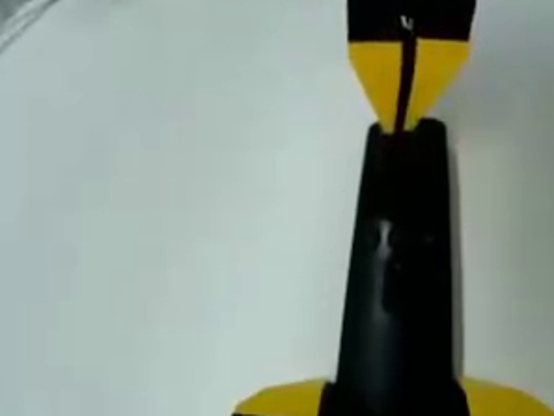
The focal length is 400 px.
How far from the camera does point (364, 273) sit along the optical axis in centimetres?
13.7

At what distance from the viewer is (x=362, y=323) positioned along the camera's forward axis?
0.127 m

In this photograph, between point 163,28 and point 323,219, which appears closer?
point 323,219

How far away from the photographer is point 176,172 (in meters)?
0.217

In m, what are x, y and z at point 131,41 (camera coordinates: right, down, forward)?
(-0.155, -0.156, 0.353)

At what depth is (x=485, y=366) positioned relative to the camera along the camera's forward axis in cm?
11.6

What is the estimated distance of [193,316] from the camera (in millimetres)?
163

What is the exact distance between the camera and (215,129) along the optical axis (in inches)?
9.04

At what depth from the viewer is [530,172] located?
154 mm

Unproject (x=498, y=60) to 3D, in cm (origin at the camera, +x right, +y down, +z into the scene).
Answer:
(13.3, -9.2, 20.4)

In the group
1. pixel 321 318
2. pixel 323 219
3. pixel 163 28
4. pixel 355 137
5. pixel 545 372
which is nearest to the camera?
pixel 545 372

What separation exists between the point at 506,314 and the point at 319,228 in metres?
0.085

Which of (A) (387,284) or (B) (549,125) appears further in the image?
(B) (549,125)

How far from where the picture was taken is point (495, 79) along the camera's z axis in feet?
0.640

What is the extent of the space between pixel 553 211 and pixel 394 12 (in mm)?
108

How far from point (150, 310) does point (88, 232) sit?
2.82 inches

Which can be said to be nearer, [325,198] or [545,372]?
[545,372]

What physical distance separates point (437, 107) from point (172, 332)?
0.172m

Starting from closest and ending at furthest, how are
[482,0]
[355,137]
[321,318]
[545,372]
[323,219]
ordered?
[545,372] → [321,318] → [323,219] → [355,137] → [482,0]

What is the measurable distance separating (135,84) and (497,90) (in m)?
0.262

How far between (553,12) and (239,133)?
0.844 feet

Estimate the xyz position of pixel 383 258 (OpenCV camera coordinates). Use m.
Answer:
(0.037, 0.018, 0.135)

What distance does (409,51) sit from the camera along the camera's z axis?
0.137 m
